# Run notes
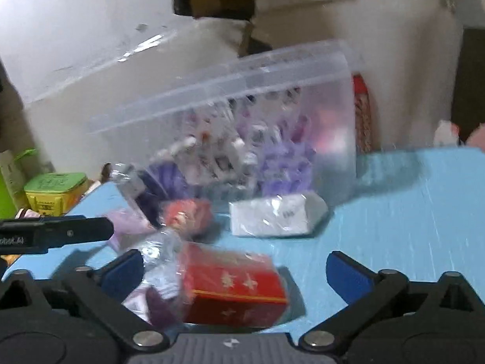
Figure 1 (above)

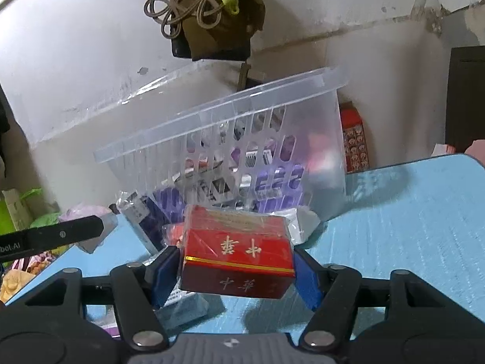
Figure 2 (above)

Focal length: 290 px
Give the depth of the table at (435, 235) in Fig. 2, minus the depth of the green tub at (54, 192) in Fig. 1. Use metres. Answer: -0.770m
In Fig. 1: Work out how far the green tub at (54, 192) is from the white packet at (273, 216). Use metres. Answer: 1.022m
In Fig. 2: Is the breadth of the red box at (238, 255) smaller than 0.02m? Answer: no
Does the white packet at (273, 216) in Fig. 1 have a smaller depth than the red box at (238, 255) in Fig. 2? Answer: no
